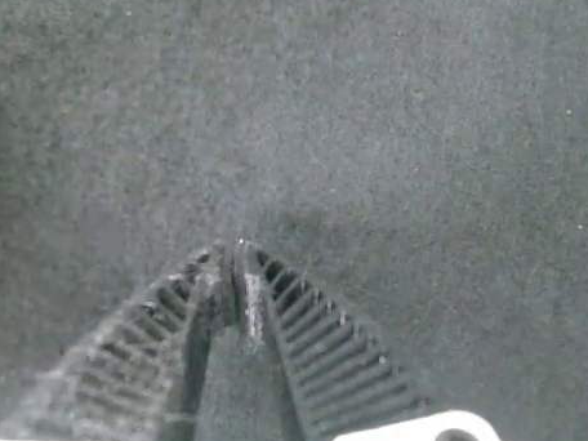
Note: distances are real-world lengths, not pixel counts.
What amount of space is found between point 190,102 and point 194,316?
5.6 cm

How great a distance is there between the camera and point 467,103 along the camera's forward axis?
0.472 ft

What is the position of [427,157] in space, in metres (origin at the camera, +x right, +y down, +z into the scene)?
(0.033, -0.015, 0.143)

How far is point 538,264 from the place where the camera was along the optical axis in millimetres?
147

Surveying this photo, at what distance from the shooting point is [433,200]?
5.67 inches

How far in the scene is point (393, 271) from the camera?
144mm

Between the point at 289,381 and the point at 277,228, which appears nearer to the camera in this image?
the point at 289,381

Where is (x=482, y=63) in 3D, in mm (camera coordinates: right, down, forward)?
(47, -39, 144)

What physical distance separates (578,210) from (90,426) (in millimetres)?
122

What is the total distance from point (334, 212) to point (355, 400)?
5.9cm

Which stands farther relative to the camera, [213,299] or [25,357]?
[25,357]

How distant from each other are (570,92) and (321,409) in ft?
0.345

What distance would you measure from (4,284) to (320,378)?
0.272ft

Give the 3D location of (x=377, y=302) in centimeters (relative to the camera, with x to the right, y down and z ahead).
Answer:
(2.0, 2.0, 14.4)

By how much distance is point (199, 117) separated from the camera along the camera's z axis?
0.452ft

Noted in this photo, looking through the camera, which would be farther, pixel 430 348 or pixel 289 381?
pixel 430 348

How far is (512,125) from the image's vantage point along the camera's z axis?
145 mm

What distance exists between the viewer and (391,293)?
0.472ft

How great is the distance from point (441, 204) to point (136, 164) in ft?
0.244

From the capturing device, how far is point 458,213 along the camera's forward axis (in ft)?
0.475

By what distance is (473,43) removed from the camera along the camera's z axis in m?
0.143

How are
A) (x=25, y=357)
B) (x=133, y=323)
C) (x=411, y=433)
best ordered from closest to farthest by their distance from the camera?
(x=411, y=433), (x=133, y=323), (x=25, y=357)

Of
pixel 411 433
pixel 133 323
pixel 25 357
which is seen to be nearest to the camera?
pixel 411 433
